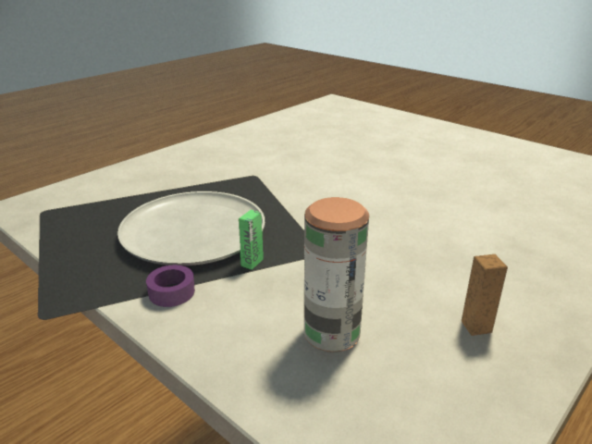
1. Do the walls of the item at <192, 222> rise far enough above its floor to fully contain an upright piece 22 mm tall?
no
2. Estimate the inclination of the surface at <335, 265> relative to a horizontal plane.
90 deg
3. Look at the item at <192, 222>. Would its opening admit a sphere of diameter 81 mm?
yes
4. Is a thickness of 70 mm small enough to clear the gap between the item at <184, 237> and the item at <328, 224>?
yes
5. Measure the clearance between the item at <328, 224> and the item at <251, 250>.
109 mm
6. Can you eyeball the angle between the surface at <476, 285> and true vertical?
1 deg
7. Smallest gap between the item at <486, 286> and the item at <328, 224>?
102 mm
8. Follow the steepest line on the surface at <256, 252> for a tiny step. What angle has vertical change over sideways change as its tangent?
90 deg
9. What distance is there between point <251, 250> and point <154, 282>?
108 mm
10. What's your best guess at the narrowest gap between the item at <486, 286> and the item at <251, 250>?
226 mm
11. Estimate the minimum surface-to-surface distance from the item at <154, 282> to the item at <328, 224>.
126 mm
